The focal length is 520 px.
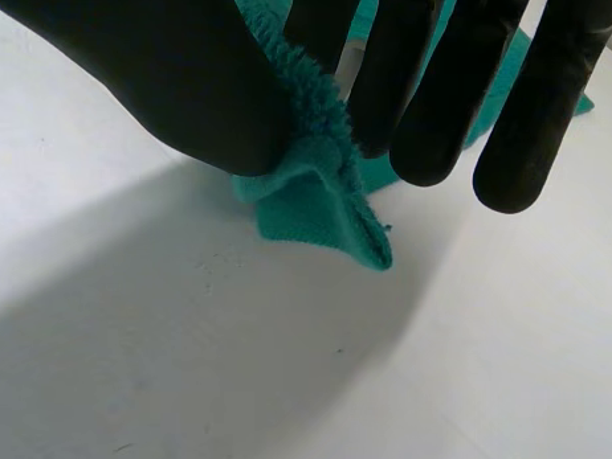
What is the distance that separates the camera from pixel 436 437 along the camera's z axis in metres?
0.23

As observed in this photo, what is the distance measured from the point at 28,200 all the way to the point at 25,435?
3.79 inches

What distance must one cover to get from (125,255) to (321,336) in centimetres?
9.3

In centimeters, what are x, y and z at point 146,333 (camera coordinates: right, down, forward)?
(-6.4, 4.2, 21.8)

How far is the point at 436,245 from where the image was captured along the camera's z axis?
0.29 meters

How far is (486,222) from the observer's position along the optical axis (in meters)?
0.31

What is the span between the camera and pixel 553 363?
27.1cm

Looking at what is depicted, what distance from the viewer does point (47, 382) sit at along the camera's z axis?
199mm

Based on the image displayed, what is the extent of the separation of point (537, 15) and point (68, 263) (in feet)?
1.66

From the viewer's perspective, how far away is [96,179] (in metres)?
0.25

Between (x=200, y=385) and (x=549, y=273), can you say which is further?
(x=549, y=273)

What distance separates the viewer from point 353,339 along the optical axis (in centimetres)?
24.3

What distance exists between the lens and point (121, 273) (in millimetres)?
227

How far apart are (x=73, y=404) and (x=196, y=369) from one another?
0.146 ft

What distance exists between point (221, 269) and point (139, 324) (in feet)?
0.14

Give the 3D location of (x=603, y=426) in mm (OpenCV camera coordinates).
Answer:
(152, 101, 261)

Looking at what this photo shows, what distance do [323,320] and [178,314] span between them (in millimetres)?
65

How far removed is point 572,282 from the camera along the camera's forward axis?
12.11 inches

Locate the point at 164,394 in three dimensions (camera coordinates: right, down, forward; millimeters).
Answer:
(-53, 63, 208)

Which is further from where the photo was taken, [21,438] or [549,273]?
[549,273]
